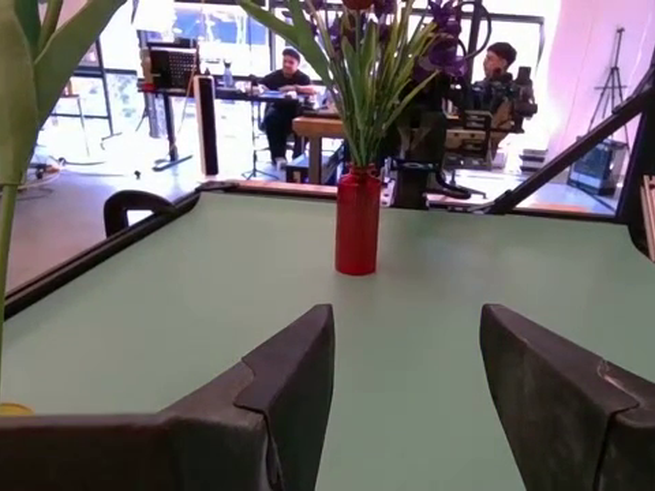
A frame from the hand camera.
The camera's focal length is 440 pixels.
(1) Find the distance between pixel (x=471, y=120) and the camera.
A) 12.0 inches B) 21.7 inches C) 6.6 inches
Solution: B
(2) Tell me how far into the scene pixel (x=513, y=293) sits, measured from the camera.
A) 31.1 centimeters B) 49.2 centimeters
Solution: B
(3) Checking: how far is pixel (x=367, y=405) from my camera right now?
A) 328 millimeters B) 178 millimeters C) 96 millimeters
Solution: A
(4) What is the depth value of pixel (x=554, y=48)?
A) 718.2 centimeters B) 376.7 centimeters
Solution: B
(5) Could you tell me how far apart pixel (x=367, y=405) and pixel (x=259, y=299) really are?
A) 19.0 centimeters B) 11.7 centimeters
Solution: A
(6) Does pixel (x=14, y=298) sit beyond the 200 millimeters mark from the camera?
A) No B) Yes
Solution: B
